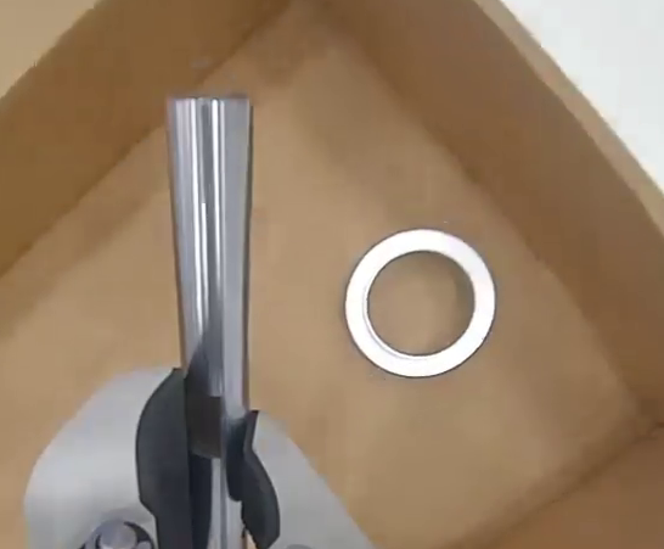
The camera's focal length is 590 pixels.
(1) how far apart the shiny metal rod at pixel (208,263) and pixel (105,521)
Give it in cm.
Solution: Roughly 5.4 cm.
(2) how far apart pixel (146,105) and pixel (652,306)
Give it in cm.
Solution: Roughly 17.5 cm.
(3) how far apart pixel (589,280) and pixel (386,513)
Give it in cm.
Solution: Roughly 10.5 cm.
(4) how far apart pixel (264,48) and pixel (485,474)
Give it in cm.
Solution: Roughly 17.8 cm.
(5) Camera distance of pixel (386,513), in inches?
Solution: Roughly 8.8 in.
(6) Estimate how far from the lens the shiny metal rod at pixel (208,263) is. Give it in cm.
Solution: Roughly 11.7 cm.
